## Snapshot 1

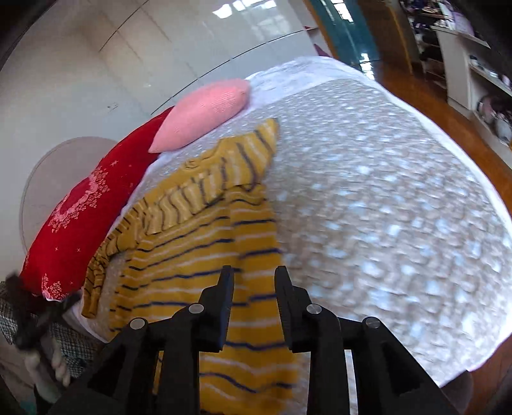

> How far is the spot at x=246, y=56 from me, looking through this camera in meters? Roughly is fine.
1.3
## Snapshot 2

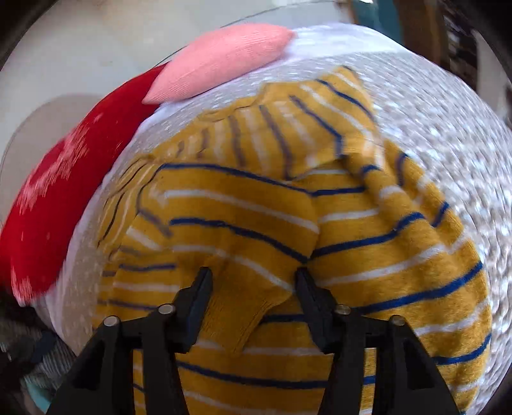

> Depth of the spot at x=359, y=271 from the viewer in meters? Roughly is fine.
0.1
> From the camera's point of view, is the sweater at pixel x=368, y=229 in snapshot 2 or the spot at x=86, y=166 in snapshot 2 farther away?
spot at x=86, y=166 in snapshot 2
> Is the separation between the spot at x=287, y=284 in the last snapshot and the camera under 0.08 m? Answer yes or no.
No
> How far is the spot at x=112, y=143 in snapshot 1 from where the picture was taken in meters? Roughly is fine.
1.3
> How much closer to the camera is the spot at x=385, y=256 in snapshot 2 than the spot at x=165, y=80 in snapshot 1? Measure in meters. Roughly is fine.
1.3
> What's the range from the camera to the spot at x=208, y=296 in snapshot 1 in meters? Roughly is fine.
0.1
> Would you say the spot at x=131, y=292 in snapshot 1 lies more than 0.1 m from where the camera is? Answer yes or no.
Yes
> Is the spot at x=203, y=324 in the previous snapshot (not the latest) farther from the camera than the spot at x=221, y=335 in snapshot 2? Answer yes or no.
No
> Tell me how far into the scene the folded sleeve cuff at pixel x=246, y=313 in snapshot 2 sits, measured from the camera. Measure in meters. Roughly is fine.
0.1
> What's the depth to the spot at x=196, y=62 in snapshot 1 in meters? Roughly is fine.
1.3
